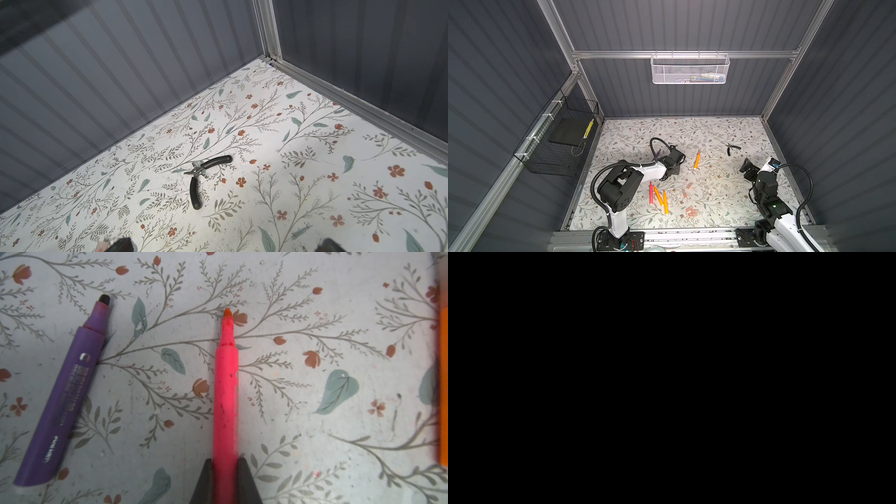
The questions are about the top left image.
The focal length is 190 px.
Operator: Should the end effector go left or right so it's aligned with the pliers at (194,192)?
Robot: left
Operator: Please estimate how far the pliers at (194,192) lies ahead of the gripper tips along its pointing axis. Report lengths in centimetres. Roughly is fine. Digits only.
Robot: 18
